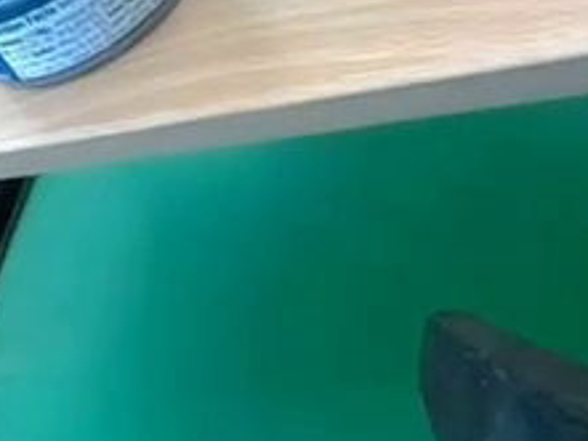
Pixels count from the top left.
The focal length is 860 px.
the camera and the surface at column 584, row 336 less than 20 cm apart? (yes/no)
no
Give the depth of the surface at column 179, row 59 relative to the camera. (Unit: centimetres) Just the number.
23.3
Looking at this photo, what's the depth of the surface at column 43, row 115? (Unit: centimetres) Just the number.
24.4
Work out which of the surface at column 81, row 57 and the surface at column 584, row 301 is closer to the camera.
surface at column 81, row 57
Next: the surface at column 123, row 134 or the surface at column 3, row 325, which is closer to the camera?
surface at column 123, row 134
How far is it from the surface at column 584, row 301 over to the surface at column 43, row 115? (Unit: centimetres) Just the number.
19.0
